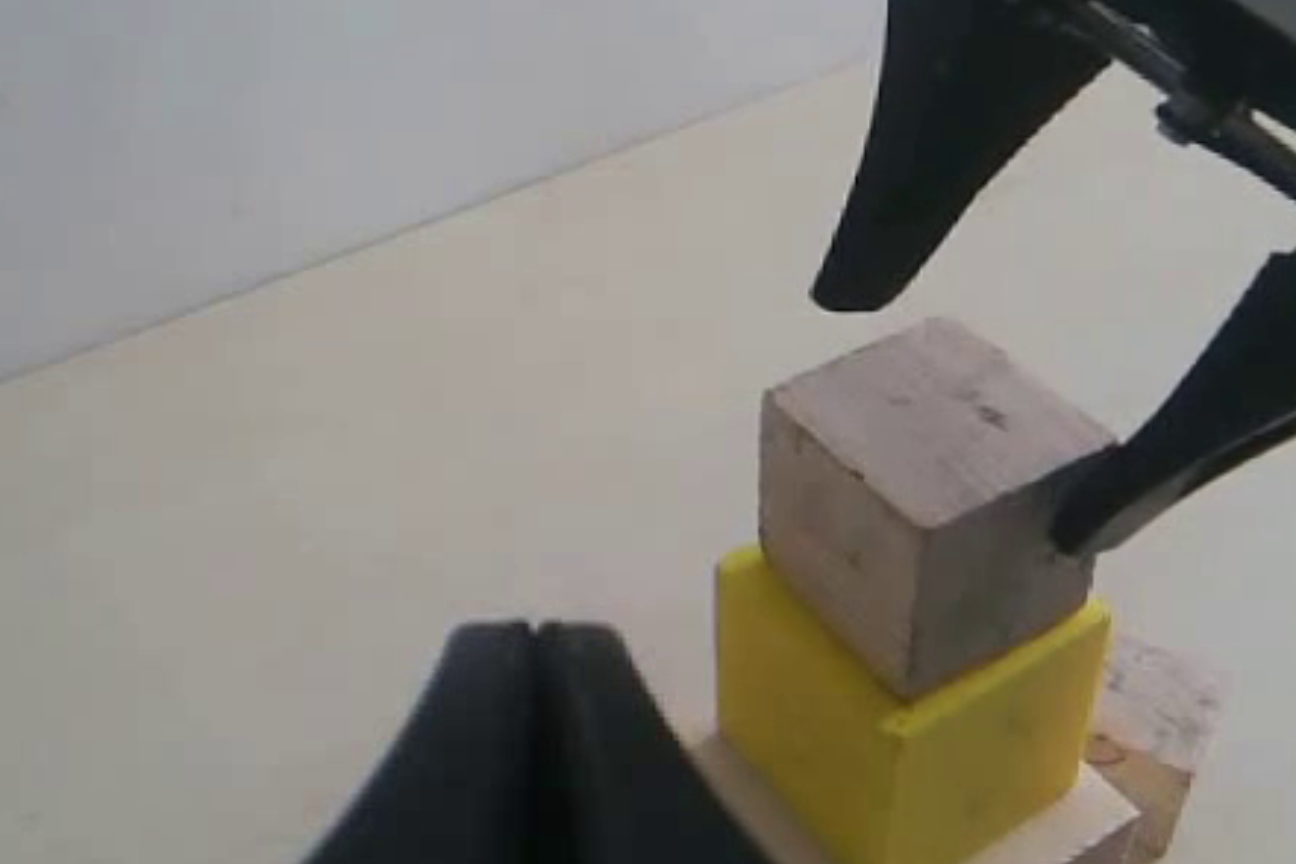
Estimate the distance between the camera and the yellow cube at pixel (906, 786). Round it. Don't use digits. Thirty centimetres.
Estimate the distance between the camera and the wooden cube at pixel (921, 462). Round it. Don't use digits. Twenty-eight centimetres.
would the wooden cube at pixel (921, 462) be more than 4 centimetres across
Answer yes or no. Yes.
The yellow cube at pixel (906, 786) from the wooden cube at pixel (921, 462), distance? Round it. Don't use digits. Seven centimetres.
